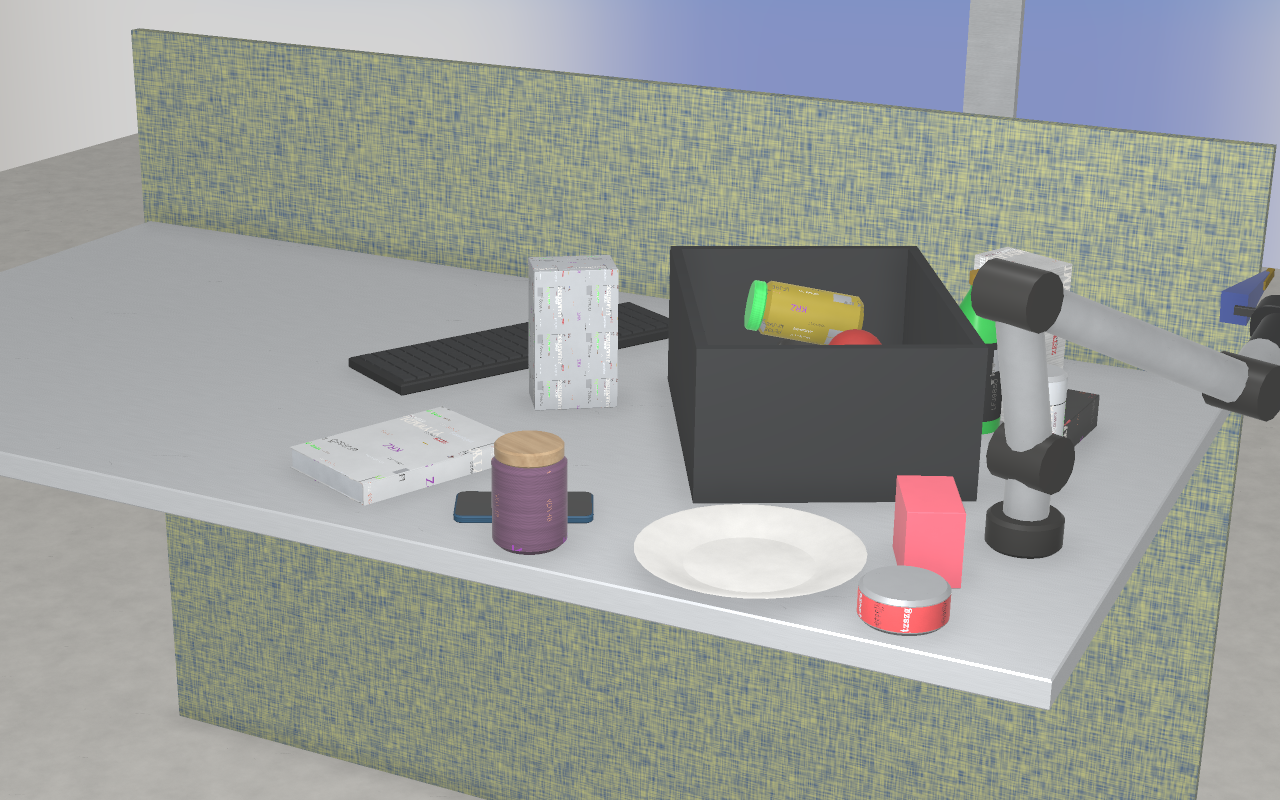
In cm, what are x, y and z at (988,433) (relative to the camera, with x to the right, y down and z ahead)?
(40.1, 3.9, 230.0)

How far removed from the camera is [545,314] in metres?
2.314

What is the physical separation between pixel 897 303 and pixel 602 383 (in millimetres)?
380

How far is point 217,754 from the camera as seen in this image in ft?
10.938

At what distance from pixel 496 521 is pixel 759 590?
0.272 meters

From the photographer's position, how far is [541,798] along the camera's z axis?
315.9 cm

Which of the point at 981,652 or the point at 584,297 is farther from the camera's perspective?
the point at 584,297

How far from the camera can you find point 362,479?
207.6cm

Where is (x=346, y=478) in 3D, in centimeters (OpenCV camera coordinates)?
(-30.7, 8.2, 209.0)

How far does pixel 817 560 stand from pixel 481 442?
0.434 meters

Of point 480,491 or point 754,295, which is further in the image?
point 754,295

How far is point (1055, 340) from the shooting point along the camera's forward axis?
2.302 meters

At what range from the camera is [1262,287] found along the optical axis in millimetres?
2263

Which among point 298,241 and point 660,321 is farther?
point 298,241

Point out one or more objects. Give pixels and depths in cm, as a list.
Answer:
- book (398, 455): 214.2 cm
- plate (750, 551): 196.5 cm

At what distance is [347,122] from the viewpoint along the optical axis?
115.71 inches

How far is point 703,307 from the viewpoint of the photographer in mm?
2424

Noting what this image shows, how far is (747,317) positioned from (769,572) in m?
0.457
